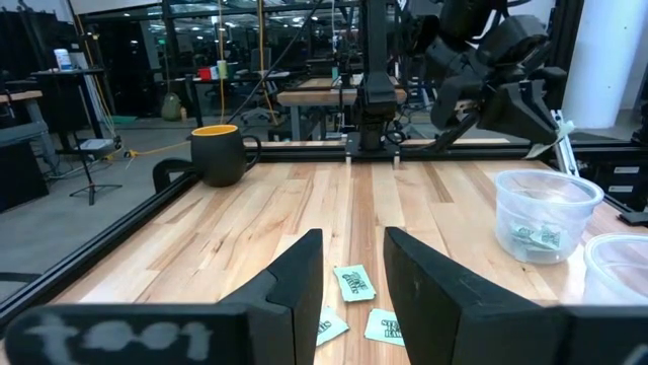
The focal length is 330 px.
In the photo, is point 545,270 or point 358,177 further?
point 358,177

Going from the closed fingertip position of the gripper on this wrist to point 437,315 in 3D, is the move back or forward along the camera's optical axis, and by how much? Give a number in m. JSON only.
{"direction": "back", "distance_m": 0.042}

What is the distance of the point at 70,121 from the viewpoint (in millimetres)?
3385

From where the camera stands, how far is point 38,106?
2.965 meters

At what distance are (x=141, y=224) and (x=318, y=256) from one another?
50.7cm

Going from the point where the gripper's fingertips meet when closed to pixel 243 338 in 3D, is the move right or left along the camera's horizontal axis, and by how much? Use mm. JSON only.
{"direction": "left", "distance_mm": 19}

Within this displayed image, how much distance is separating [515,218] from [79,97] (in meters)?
4.313

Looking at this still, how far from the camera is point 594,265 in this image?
237 millimetres

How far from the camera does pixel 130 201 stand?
260.0 cm

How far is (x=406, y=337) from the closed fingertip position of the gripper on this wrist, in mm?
33

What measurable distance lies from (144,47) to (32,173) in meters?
2.172

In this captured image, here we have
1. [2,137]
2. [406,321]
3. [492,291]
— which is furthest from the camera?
[2,137]

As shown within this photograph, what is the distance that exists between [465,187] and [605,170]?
36.7 centimetres

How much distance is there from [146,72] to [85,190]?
81.11 inches

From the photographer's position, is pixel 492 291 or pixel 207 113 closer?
pixel 492 291

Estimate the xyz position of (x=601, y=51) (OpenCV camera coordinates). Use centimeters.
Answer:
(263.2, -128.6, 310.3)

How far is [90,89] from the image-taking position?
3.510m

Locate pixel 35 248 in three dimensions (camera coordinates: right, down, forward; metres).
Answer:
(-1.798, 0.390, 2.005)

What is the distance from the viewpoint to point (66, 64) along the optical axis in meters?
3.199

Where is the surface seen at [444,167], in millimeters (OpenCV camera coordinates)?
(250, -38, 693)

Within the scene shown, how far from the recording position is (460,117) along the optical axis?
0.384m

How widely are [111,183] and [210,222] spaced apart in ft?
10.104

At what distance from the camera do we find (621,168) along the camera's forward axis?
0.690 m

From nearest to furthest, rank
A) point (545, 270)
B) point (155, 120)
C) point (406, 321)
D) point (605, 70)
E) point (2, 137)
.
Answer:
point (406, 321), point (545, 270), point (2, 137), point (605, 70), point (155, 120)

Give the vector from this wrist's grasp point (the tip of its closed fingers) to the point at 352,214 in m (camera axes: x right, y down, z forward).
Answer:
(0.031, 0.026, 0.404)

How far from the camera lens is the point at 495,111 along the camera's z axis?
0.370 metres

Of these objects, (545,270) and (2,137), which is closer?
(545,270)
